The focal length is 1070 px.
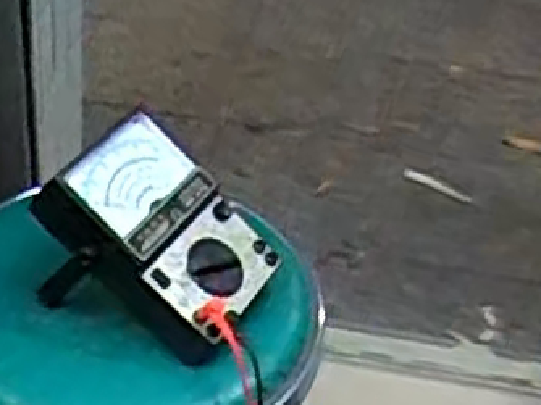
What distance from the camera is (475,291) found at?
1724 mm

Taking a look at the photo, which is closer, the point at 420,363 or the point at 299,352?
the point at 299,352

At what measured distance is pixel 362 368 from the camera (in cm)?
143.8

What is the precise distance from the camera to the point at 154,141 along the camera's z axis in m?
0.80

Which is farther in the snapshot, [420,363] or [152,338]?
[420,363]

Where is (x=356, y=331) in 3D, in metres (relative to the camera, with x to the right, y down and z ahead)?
(0.120, 0.180, 1.510)

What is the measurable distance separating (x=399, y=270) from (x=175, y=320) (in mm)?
1021

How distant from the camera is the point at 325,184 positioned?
6.569 ft

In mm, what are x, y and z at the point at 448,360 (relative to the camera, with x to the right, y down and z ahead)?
(241, 214, 1472)

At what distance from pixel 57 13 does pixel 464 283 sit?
91.5 cm

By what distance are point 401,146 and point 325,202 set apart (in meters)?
0.20

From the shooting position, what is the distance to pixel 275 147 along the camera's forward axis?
200.3 cm

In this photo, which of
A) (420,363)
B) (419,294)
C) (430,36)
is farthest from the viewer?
(430,36)

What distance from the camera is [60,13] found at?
1083 millimetres

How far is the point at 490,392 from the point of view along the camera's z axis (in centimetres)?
144.6

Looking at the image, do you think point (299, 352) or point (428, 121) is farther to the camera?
point (428, 121)

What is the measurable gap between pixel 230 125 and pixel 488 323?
2.360ft

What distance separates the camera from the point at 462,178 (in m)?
1.93

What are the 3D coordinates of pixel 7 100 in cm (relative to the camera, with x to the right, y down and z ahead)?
(-25.6, -9.9, 102.9)

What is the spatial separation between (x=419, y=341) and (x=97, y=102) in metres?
0.77

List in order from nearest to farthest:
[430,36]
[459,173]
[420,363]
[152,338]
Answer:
[152,338]
[420,363]
[459,173]
[430,36]

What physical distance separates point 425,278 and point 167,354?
999mm

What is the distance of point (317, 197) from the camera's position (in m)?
2.04
